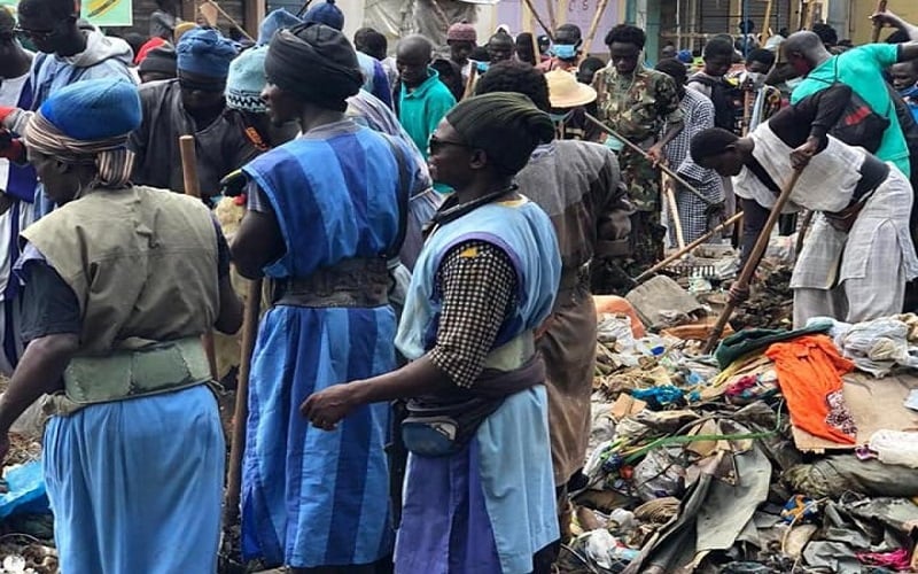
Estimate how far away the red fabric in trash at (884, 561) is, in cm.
464.5
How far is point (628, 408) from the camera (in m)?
6.027
